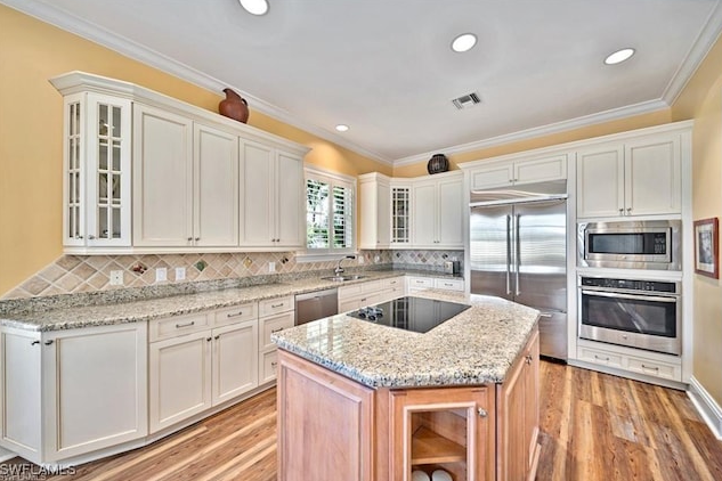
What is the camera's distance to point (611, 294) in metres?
2.99

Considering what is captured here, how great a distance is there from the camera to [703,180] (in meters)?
2.41

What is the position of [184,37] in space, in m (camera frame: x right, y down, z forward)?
(-1.30, -1.49, 2.18)

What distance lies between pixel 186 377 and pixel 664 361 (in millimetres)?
4090

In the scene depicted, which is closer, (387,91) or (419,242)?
(387,91)

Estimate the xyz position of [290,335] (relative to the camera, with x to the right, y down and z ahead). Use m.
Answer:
(-0.34, 0.45, 1.42)

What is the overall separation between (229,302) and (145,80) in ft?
6.25

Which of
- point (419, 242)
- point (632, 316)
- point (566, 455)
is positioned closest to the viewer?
point (566, 455)

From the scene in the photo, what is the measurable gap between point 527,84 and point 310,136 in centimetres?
245

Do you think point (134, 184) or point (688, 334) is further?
point (688, 334)

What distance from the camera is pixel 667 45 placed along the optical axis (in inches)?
88.1

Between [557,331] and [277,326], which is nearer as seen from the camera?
[277,326]

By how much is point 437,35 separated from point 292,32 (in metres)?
1.03

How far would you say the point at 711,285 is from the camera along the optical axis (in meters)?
2.25

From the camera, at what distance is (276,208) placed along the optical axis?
3.09 m

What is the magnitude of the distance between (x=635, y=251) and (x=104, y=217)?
14.8 feet

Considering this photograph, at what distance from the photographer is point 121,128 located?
204cm

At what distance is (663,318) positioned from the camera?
2.75 m

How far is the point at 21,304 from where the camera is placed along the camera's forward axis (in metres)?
1.86

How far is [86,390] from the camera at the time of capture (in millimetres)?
1768

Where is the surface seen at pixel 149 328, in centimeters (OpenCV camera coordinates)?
(-138, 58, 195)

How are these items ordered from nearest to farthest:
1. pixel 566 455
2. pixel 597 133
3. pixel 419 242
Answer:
pixel 566 455 < pixel 597 133 < pixel 419 242

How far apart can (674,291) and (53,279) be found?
195 inches
